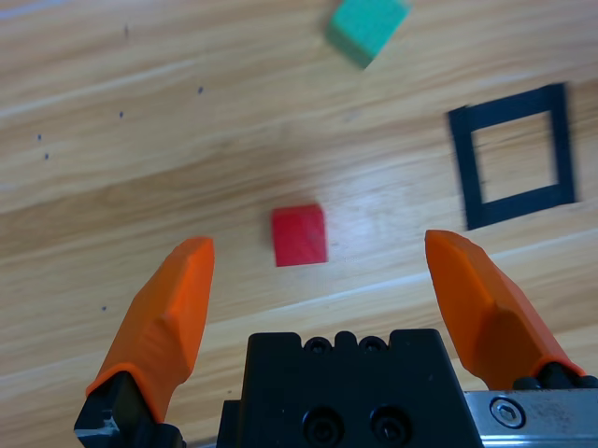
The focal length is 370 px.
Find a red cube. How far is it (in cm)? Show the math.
Position in the image: (299, 235)
Edge pixels: (273, 238), (326, 232)
Size in pixels = √((326 - 273)² + (238 - 232)²) = 53 px
Physical size ≈ 4.0 cm
Distance = focal length × physical size / size in pixels = 370 × 4.0 / 53 = 27.9 cm
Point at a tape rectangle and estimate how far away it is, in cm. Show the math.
Position in the image: (464, 168)
Edge pixels: (506, 97), (526, 214)
Size in pixels = √((526 - 506)² + (214 - 97)²) = 119 px
Physical size ≈ 10.1 cm
Distance = focal length × physical size / size in pixels = 370 × 10.1 / 119 = 31.4 cm
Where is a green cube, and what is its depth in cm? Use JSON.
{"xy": [366, 25], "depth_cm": 24.9}
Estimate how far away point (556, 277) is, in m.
0.330
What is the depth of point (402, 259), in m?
0.323
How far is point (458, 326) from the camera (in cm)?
11.5
